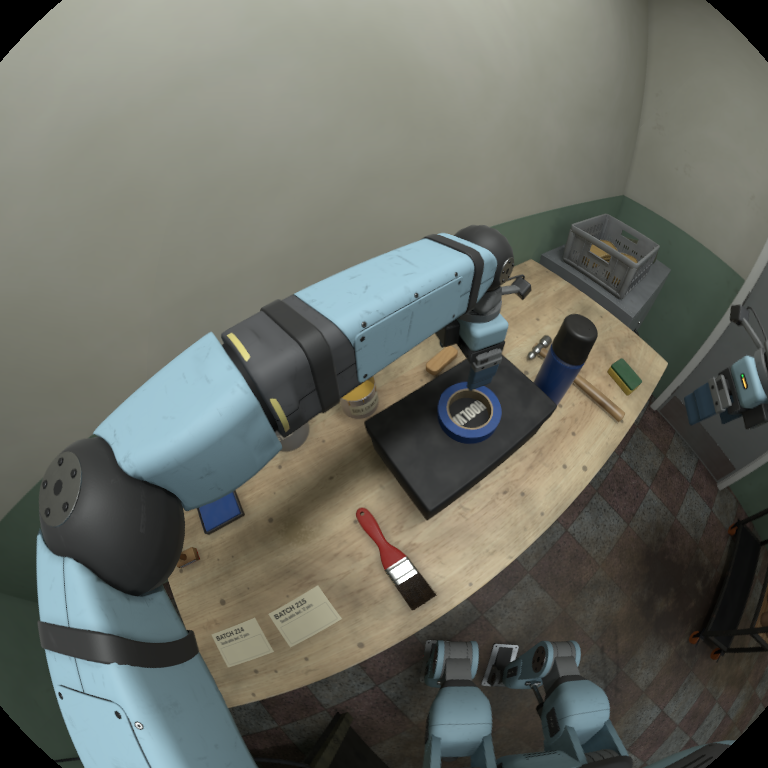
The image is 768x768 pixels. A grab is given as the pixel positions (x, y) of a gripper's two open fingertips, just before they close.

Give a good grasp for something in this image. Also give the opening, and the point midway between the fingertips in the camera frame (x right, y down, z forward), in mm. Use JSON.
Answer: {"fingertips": [[376, 576], [415, 550]], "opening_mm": 89, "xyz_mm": [22, 329, 487]}

